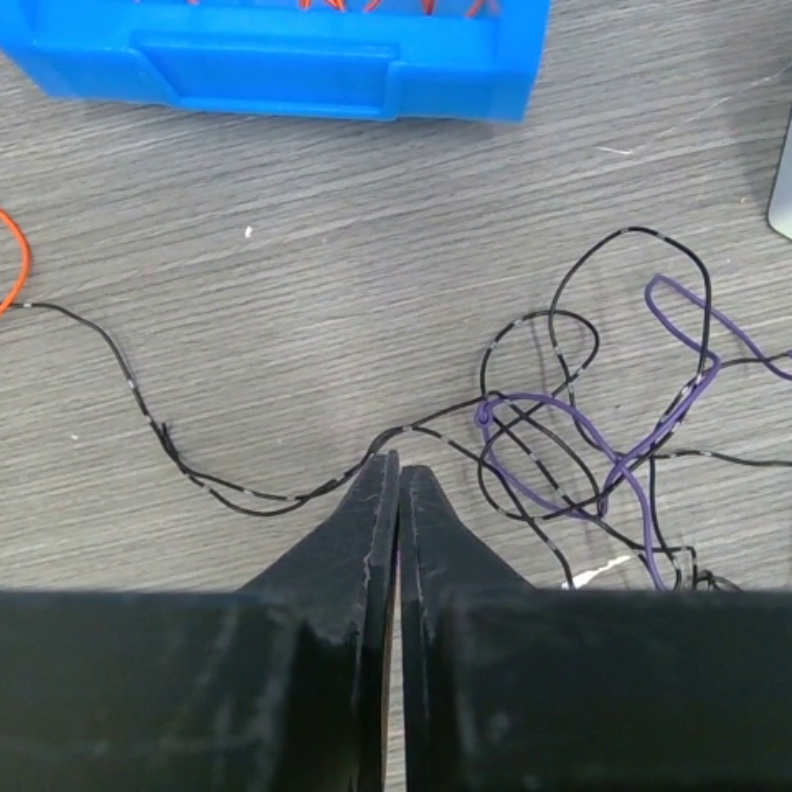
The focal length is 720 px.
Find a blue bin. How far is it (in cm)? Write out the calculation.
Pixel: (235, 56)
Edge pixels: (14, 60), (540, 60)
Apparent size = 540 - 14 = 526 px
Physical size ≈ 15.1 cm
Depth = focal length * physical size / apparent size = 720 * 15.1 / 526 = 20.7 cm
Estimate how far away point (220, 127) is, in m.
0.25
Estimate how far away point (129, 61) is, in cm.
20.3
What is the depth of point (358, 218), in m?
0.25
